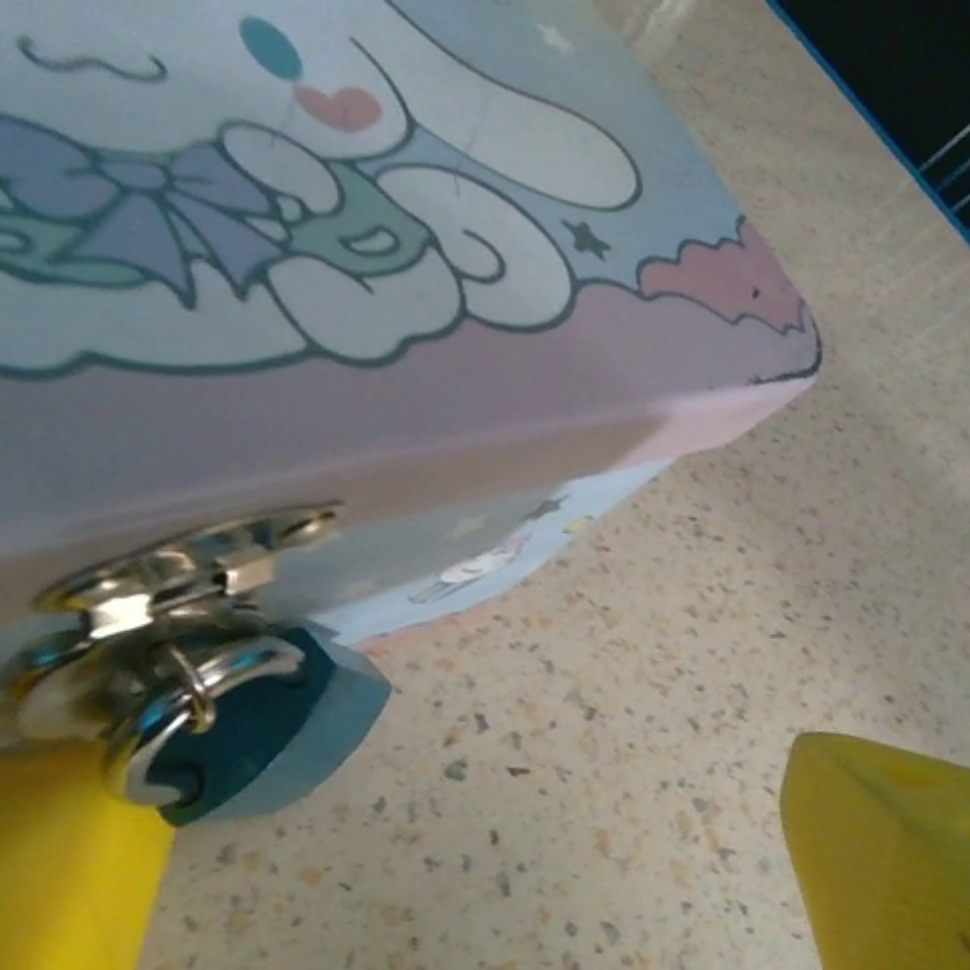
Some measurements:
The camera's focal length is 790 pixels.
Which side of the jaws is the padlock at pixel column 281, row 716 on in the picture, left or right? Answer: left
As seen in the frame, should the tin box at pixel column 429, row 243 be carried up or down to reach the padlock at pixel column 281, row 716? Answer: down
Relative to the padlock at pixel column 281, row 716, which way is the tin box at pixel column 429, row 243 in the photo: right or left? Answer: right
